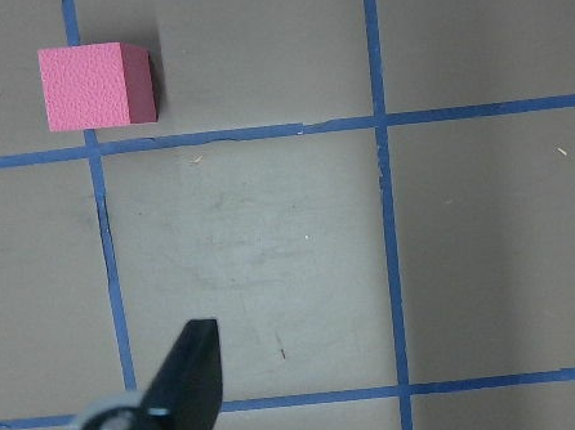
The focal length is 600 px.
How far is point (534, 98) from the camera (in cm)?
49.2
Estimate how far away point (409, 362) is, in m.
0.53
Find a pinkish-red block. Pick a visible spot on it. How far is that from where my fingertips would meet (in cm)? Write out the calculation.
Where the fingertips would meet: pixel (400, 328), depth ≈ 15.9 cm
Pinkish-red block: pixel (96, 84), depth ≈ 43.3 cm
Ahead = object depth − fingertip depth = 43.3 − 15.9 = 27.4 cm
Right of the fingertips ≈ -19.9 cm
Down from the fingertips ≈ -10.9 cm
Straight-line distance = √(ahead² + right² + down²) = √(27.4² + (-19.9)² + (-10.9)²) = 35.6 cm
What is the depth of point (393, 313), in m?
0.52
